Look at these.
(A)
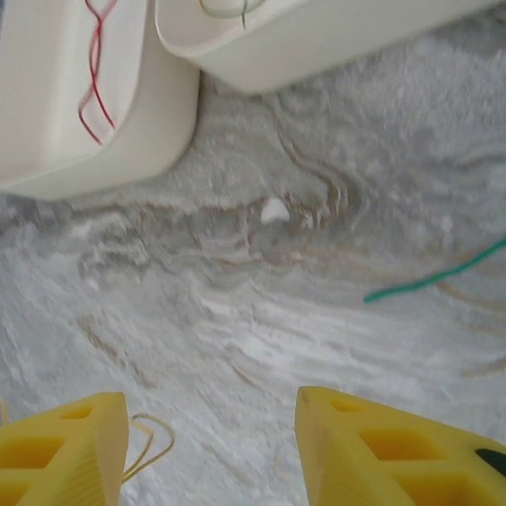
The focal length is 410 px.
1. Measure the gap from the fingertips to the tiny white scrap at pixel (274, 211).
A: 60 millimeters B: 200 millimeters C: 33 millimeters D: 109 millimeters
B
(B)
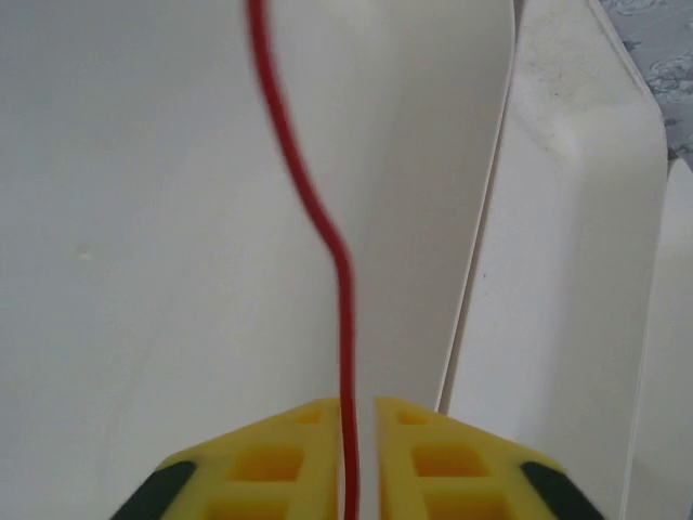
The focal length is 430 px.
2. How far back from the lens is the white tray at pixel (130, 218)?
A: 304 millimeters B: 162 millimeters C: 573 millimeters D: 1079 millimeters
B
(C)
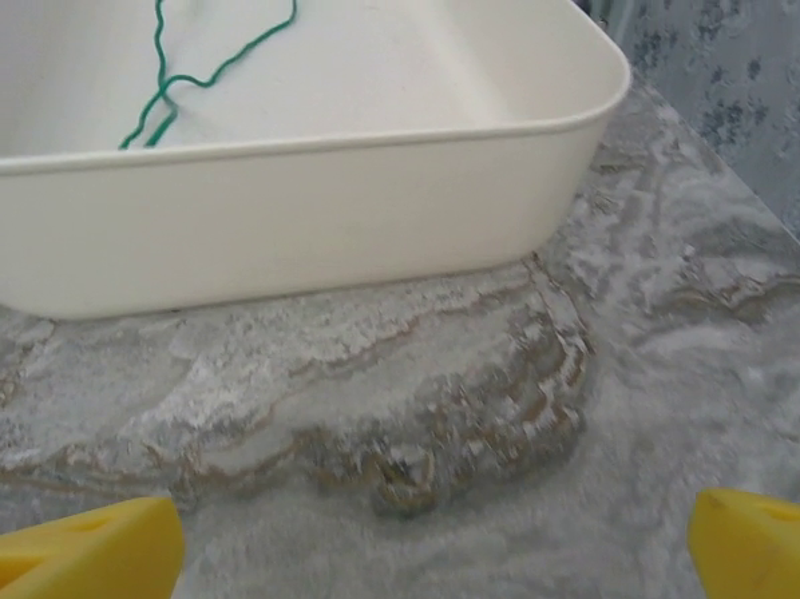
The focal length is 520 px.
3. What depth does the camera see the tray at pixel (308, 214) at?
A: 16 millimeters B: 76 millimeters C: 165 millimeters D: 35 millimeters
C
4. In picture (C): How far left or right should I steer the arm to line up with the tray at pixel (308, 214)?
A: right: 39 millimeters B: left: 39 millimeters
B
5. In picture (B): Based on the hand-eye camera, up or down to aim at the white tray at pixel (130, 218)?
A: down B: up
B
